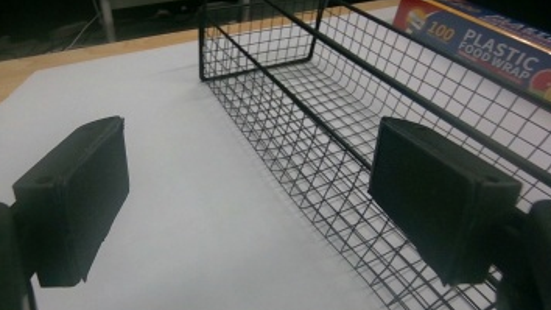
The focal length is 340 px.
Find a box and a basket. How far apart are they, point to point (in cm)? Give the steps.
Box: at (494, 42), depth ~ 39.5 cm
Basket: at (312, 70), depth ~ 40.5 cm
Gap across the image ~ 21.5 cm
Depth gap = 40.5 - 39.5 = 1.0 cm
Total distance = sqrt(gap across the image**2 + depth gap**2) = sqrt(21.5**2 + 1.0**2) = 21.5 cm
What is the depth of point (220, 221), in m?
0.23
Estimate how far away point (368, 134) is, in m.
0.32
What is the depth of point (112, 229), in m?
0.23
